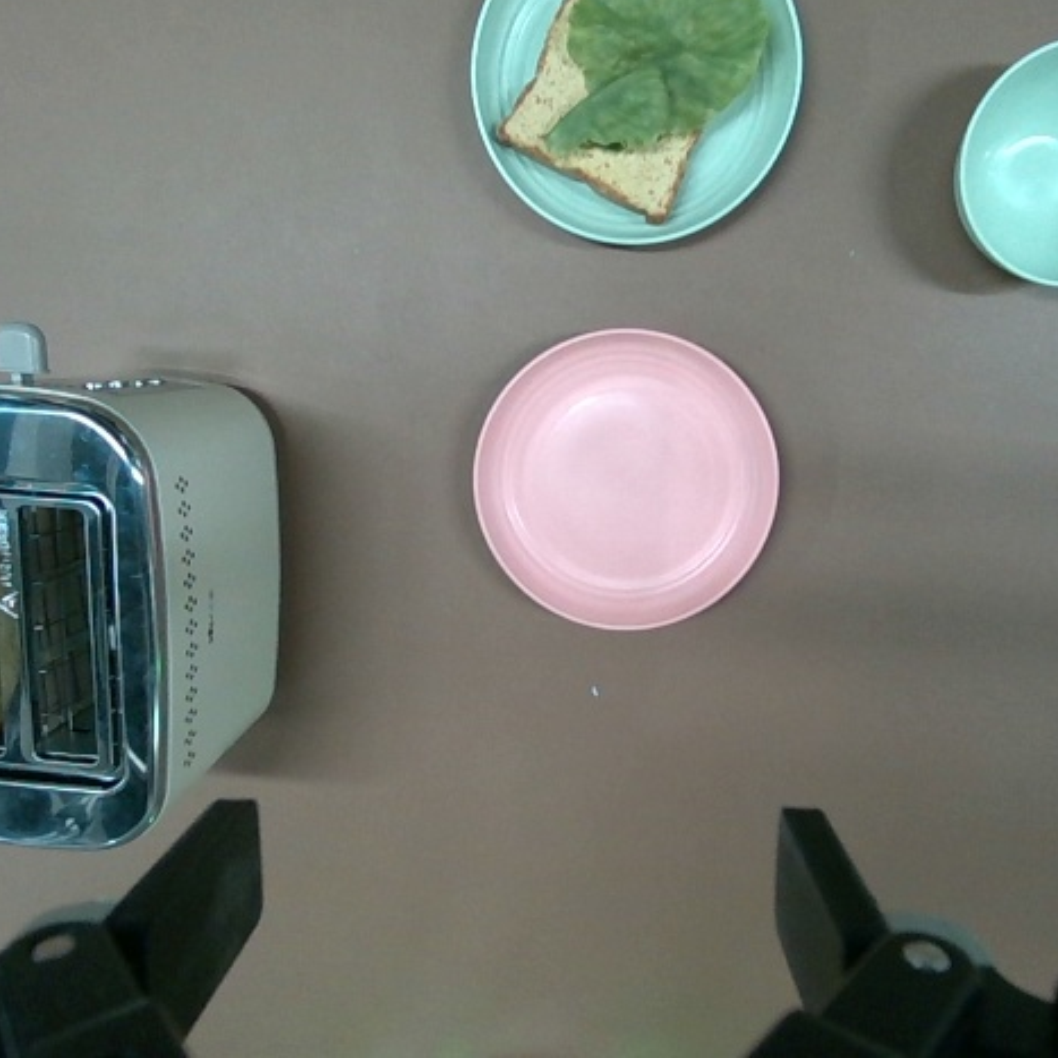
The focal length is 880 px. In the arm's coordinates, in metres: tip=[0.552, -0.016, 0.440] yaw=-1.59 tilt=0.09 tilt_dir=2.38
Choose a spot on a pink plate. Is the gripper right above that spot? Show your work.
Pink plate: at (624, 481)
Where the gripper would land: (601, 513)
Offset right in the image ≈ 0.016 m
Offset up in the image ≈ 0.022 m
Image right, in the arm's axes = (cos(yaw), sin(yaw)) = (cos(-1.59), sin(-1.59)) = (-0.019, -1.000)
Image up, in the arm's axes = (-sin(yaw), cos(yaw)) = (1.000, -0.019)
Move = offset right × image right + offset up × image up = 0.016 × (-0.019, -1.000) + 0.022 × (1.000, -0.019) = (0.022, -0.016) m
New position = tip + move = (0.552, -0.016) + (0.022, -0.016) = (0.574, -0.032) m
Distance to move = √(0.022² + (-0.016)²) = 0.027 m
Lined up (within 0.02 m)? 0.027 ≥ 0.02, so no
